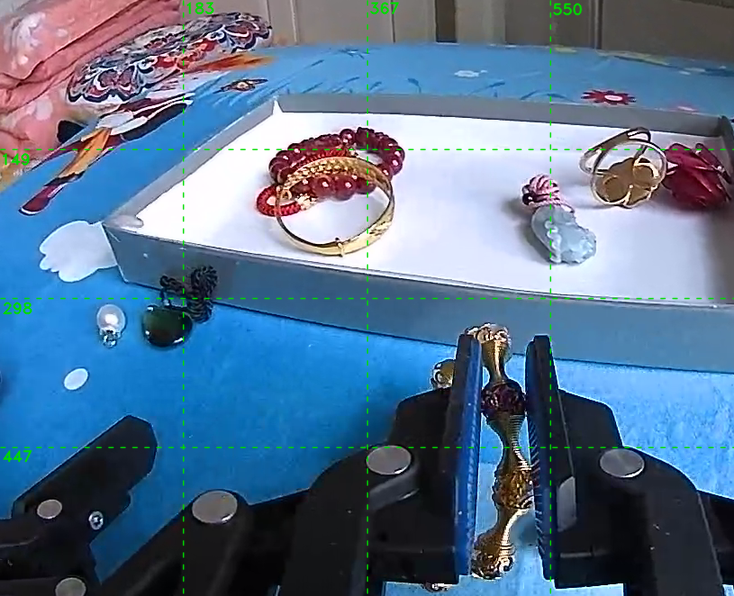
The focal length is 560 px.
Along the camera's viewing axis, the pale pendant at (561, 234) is 8.7 inches out.
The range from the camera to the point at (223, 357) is 8.7 inches.
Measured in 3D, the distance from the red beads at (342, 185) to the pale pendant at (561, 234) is 4.8 inches.
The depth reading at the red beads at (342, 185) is 11.4 inches.
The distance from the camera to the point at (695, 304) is 6.0 inches.
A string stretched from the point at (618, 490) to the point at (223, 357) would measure 7.0 inches.
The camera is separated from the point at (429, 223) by 10.5 inches.
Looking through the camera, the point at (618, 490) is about 2.6 inches away.
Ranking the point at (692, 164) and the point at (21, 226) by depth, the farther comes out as the point at (21, 226).
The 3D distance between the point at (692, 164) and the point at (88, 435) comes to 11.4 inches.
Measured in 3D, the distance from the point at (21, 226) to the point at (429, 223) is 11.7 inches.
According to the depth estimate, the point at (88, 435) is 7.7 inches from the camera.
